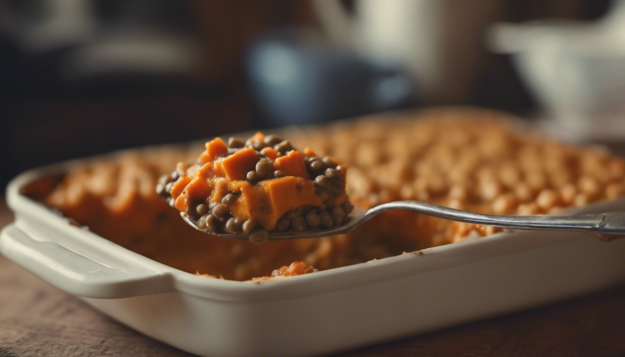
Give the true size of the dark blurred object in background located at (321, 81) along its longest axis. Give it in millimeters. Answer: 125 millimeters
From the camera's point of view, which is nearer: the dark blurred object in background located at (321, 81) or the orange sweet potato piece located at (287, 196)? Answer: the orange sweet potato piece
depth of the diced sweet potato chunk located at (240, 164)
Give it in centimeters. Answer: 30.3 centimeters
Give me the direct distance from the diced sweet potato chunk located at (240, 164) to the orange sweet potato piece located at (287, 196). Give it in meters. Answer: 0.020 meters
